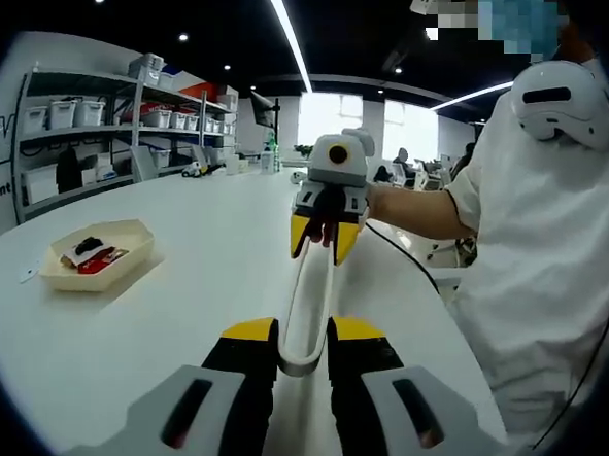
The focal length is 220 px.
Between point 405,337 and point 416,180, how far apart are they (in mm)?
4483

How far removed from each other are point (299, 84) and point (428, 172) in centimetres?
393.8

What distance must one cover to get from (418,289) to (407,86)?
5.541 m

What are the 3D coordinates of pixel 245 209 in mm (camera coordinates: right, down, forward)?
(-143, -45, 515)

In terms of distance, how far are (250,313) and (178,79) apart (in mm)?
4317

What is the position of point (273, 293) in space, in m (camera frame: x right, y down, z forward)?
(-0.032, 0.069, 0.219)

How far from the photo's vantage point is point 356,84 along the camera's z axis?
15.711 ft

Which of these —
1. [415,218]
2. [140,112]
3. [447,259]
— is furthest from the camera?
[140,112]

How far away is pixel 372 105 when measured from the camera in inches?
196.36

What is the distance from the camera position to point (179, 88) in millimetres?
2810

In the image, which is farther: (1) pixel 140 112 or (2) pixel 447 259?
(1) pixel 140 112

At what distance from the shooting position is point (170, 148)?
115.70 inches

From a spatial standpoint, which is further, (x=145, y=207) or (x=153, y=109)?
(x=153, y=109)

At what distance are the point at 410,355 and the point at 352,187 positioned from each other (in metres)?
0.209

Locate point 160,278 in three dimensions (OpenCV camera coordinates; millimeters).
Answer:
(-172, 62, 214)

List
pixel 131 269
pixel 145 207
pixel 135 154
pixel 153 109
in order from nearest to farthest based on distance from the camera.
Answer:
pixel 131 269 → pixel 145 207 → pixel 135 154 → pixel 153 109

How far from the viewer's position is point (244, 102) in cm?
477.2

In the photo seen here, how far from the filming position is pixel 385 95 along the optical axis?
475.5cm

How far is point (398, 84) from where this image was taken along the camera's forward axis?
13.014 feet

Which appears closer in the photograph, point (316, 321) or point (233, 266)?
point (316, 321)

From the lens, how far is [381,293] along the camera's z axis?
22.5 centimetres

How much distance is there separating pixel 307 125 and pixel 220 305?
5796mm

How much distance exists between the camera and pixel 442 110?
4602mm
